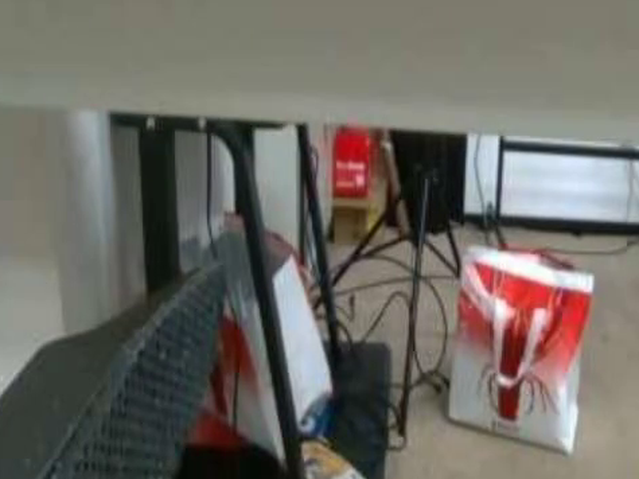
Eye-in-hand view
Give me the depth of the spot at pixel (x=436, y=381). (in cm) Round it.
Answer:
It's roughly 165 cm from the lens.
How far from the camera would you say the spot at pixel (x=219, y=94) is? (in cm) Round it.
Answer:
Approximately 26 cm.
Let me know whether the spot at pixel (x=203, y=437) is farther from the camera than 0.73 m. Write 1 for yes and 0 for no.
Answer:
1
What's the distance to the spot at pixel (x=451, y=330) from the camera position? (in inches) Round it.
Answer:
Estimated at 75 in.
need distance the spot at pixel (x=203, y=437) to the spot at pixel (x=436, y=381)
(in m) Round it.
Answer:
roughly 0.64 m
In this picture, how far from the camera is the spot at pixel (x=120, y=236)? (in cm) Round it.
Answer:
110 cm, roughly.
